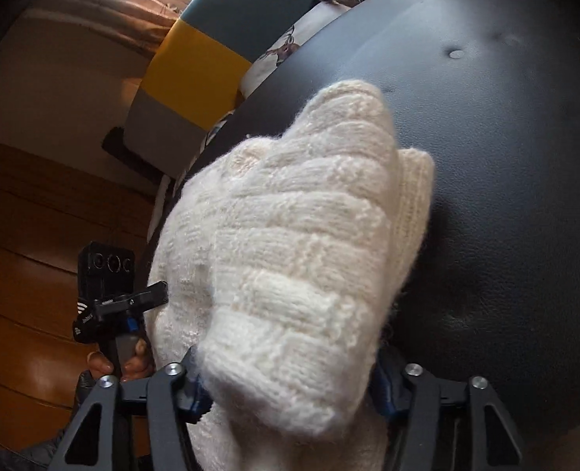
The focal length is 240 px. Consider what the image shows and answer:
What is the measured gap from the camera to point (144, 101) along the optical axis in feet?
2.87

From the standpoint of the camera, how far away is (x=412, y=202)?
0.310 feet

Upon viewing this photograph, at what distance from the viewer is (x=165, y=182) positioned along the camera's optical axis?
1159 mm

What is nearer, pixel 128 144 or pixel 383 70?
pixel 383 70

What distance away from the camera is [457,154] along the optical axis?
0.12 metres

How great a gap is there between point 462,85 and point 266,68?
742mm

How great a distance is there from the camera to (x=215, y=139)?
53.3cm

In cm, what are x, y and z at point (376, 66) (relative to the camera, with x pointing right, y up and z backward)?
(9.3, 18.9, -20.6)

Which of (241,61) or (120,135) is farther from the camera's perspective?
(120,135)

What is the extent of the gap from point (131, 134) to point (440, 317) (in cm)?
144.1

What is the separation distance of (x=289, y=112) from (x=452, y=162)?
23.7 centimetres

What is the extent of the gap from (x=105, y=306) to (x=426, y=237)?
0.27 meters

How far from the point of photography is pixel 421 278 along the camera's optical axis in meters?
0.12

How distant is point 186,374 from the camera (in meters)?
0.07

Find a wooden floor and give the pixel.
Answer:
[30,257]

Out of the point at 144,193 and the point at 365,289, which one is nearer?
the point at 365,289

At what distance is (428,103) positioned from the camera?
5.93 inches

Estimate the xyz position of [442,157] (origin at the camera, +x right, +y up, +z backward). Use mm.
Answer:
(103, 55, -134)
